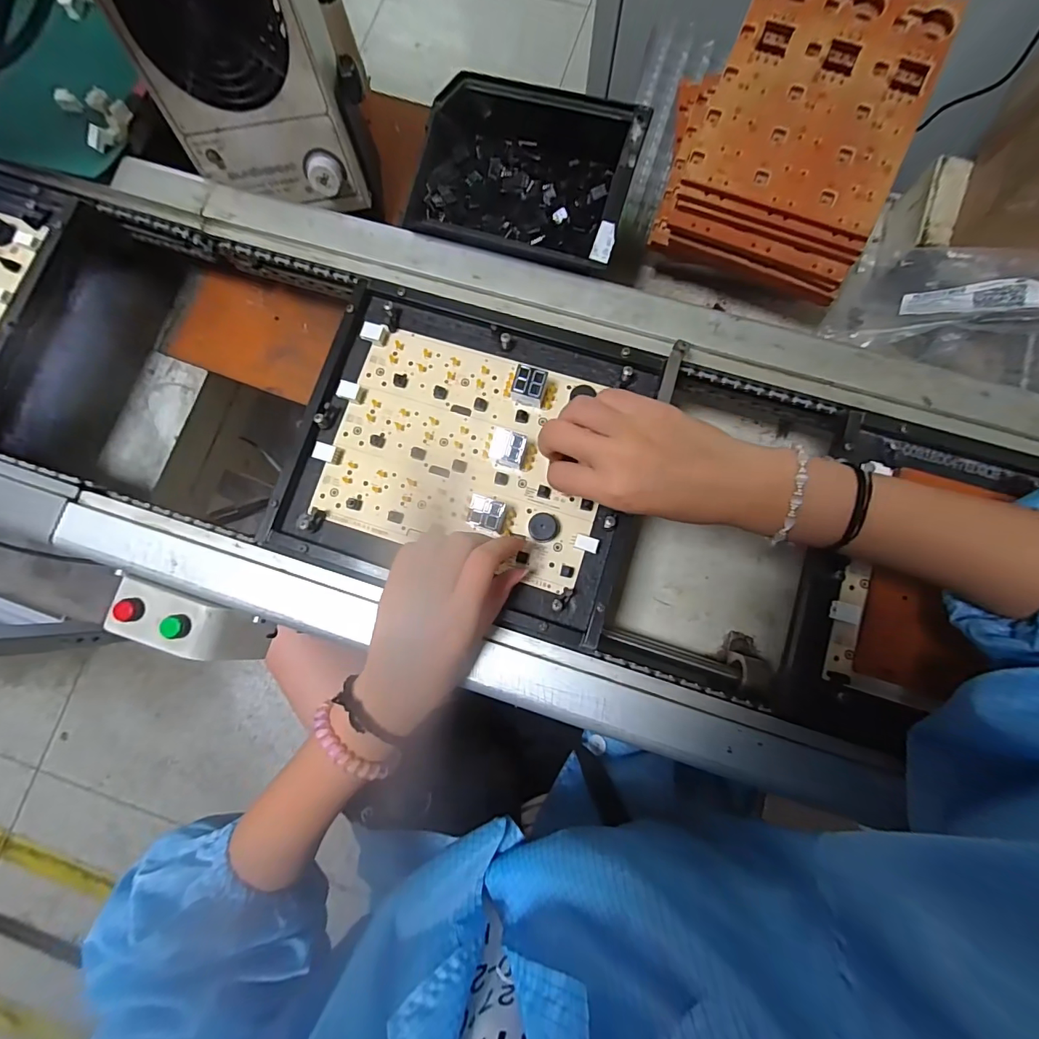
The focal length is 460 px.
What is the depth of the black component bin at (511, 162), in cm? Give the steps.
Edge pixels: (425, 137), (629, 188)
True size ≈ 18.2 cm
Size in pixels = sqrt((629 - 425)^2 + (188 - 137)^2) = 210 px
Depth = focal length * true size / size in pixels = 460 * 18.2 / 210 = 39.9 cm
